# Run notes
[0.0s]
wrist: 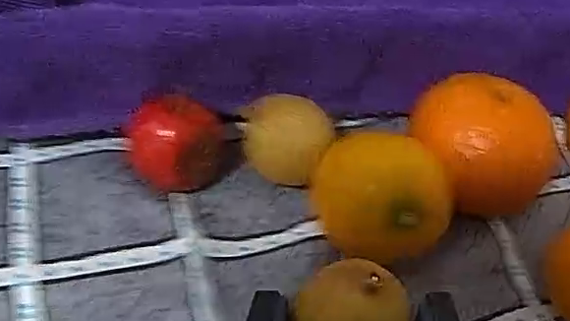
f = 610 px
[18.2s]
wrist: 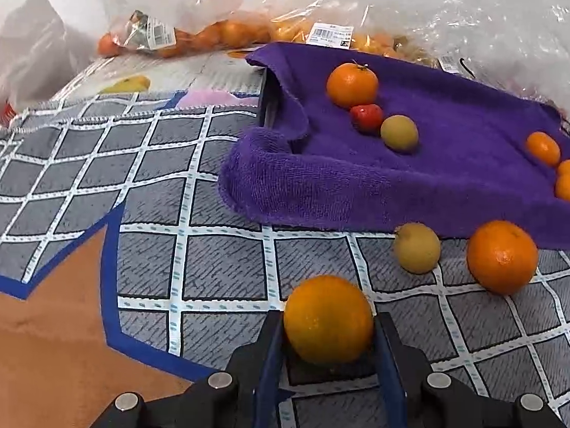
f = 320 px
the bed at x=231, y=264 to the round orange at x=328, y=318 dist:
55 mm
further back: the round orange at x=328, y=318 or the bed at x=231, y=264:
The bed
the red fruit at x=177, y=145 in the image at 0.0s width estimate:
27 mm
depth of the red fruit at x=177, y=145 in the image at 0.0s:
141 mm
